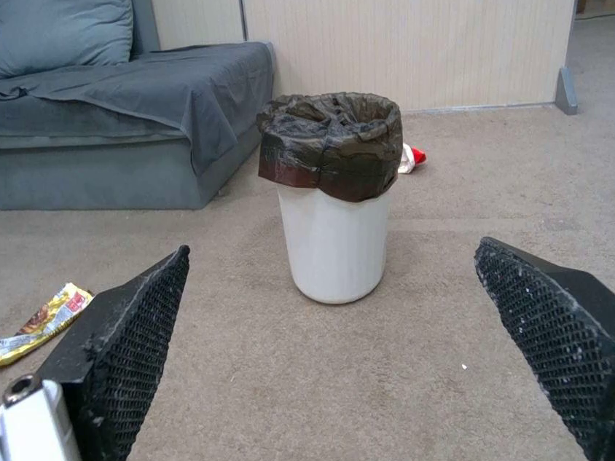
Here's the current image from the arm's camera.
point x=413, y=379 z distance from camera (cm):
50.9
Distance (point x=413, y=379, point x=166, y=140) (cm):
82.6
depth reading for point x=549, y=226 (cm):
79.1
point x=166, y=140 z-depth (cm):
100.9
distance camera to point x=327, y=344 (cm):
58.0
